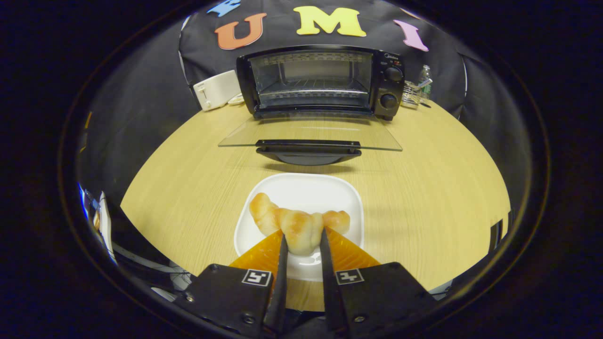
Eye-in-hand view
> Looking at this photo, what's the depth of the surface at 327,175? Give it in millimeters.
195 millimeters
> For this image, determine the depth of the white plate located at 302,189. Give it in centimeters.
19.0 centimeters
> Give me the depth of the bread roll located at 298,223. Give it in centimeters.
12.4 centimeters
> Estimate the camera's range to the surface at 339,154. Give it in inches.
7.3 inches
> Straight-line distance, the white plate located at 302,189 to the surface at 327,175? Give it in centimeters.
3.8 centimeters
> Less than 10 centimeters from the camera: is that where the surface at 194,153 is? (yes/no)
no
